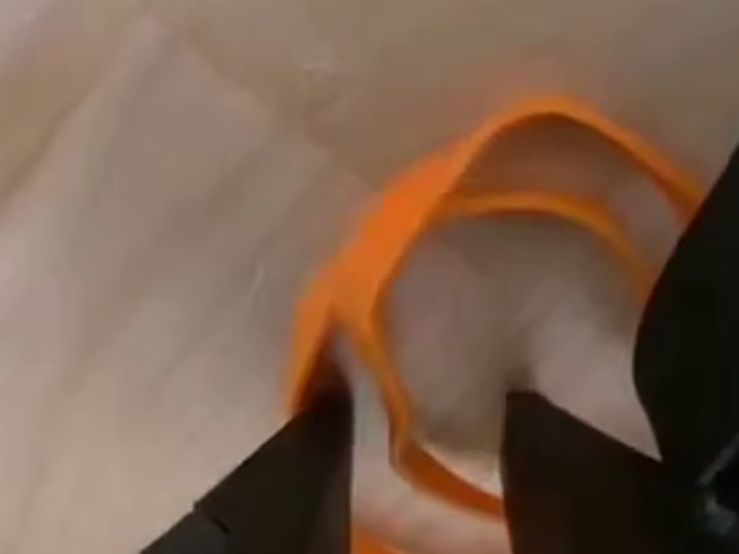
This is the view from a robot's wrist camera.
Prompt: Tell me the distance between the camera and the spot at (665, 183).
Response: roughly 9.0 centimeters

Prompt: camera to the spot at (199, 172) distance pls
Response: roughly 9.0 centimeters

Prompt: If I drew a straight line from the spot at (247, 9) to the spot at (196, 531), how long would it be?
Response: roughly 4.7 centimeters

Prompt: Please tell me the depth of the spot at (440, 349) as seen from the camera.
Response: roughly 10.2 centimeters

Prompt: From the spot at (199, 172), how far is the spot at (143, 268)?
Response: roughly 1.4 centimeters

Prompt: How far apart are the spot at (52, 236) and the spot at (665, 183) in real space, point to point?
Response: roughly 6.5 centimeters

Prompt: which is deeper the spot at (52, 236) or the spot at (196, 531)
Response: the spot at (52, 236)

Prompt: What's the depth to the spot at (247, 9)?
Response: roughly 8.2 centimeters

